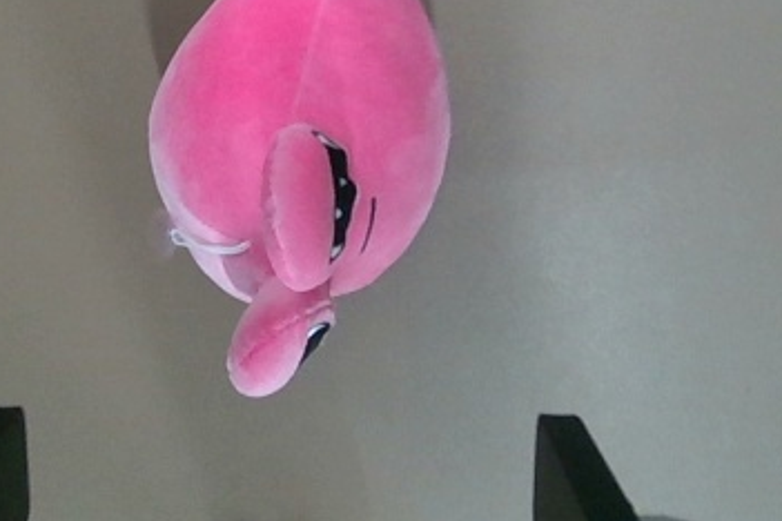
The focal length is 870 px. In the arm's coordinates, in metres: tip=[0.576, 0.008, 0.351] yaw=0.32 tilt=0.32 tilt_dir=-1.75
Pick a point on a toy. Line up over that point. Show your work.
Toy: at (297, 156)
Where the gripper would land: (396, 84)
Error right in the picture ≈ -0.032 m
Error up in the picture ≈ -0.008 m
Picture right, in the arm's axes = (cos(yaw), sin(yaw)) = (cos(0.32), sin(0.32)) = (0.949, 0.315)
Picture up, in the arm's axes = (-sin(yaw), cos(yaw)) = (-0.315, 0.949)
Move = error right · picture right + error up · picture up = -0.032 · (0.949, 0.315) + (-0.008) · (-0.315, 0.949) = (-0.028, -0.018) m
Target = tip + move = (0.576, 0.008) + (-0.028, -0.018) = (0.548, -0.010) m
Length of the move = √((-0.028)² + (-0.018)²) = 0.033 m
Lined up before moving (within 0.02 m)? 0.033 ≥ 0.02, so no
